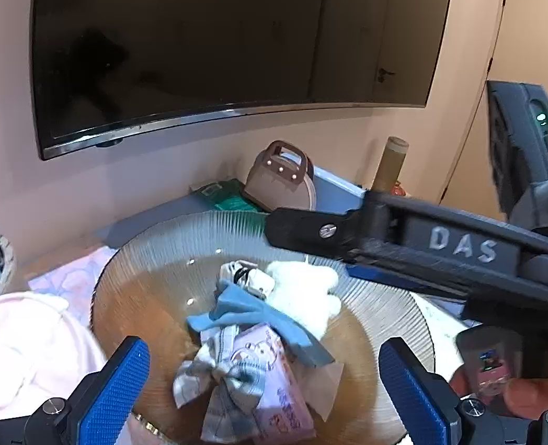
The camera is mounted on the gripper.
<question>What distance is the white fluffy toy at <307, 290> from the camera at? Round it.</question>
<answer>0.31m</answer>
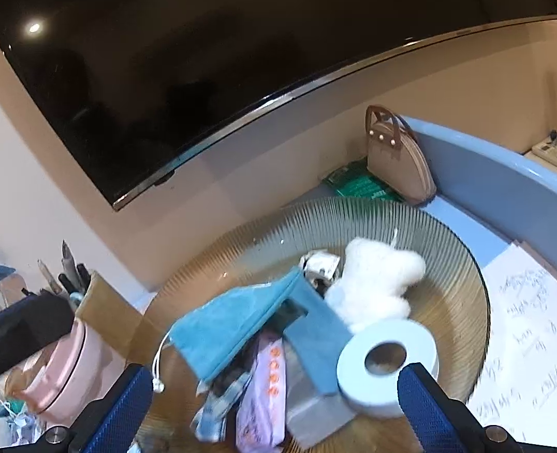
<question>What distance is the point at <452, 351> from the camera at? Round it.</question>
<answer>0.18m</answer>
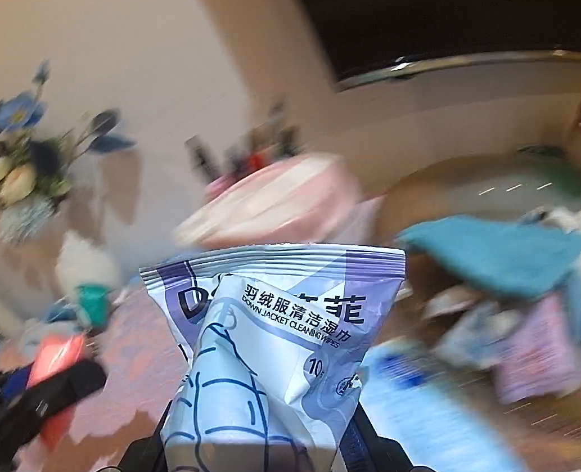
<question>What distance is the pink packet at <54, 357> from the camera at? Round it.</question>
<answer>0.15m</answer>
